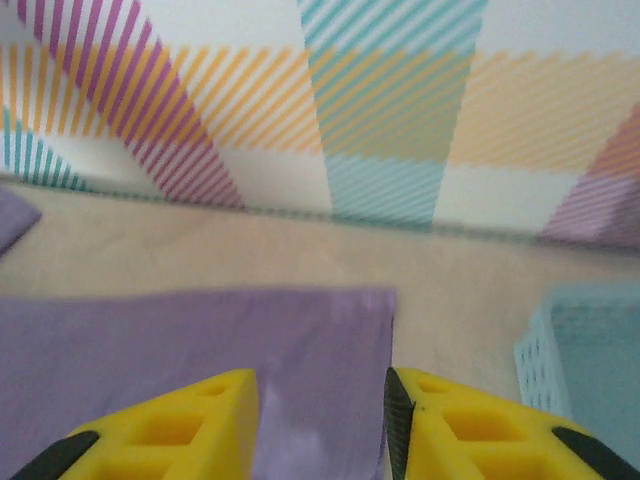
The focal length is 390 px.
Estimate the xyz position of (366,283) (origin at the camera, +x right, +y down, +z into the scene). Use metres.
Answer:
(0.042, 0.034, 0.322)

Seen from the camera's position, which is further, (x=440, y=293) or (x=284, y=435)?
(x=440, y=293)

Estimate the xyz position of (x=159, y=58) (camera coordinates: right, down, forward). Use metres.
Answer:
(-0.095, -0.112, 0.238)

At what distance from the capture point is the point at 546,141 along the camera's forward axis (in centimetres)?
23.7

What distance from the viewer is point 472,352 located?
0.942 feet

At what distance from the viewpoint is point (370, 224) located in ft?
1.17

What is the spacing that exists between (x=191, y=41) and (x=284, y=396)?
24.4 centimetres

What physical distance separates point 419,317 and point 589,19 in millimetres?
209

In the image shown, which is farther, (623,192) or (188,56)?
(623,192)

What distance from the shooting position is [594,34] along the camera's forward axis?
0.18 meters

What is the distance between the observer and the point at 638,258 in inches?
12.20

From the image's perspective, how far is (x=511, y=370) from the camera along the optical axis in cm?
27.9

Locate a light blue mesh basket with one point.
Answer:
(590, 370)

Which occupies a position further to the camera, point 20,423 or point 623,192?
point 20,423

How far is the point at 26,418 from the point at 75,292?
0.10 m

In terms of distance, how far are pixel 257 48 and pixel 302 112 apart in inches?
1.98

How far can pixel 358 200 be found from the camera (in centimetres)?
33.5

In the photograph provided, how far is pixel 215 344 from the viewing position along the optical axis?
0.32 metres
